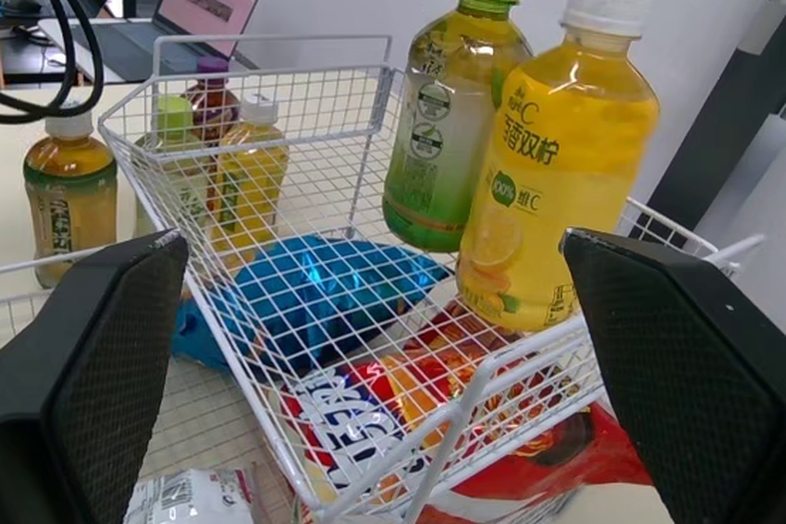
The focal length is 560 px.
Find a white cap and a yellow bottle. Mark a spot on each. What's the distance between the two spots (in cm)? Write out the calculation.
White cap: pixel (599, 7), depth ≈ 20.1 cm
Yellow bottle: pixel (578, 115), depth ≈ 20.5 cm
Difference across the image ≈ 3.9 cm
Depth difference = 20.5 − 20.1 = 0.4 cm
Distance = √(difference across the image² + depth difference²) = √(3.9² + 0.4²) = 3.9 cm
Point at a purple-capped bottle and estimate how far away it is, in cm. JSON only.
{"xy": [215, 106], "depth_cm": 42.1}
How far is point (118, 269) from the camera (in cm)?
7.4
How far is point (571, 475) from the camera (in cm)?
26.1
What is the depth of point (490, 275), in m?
0.253
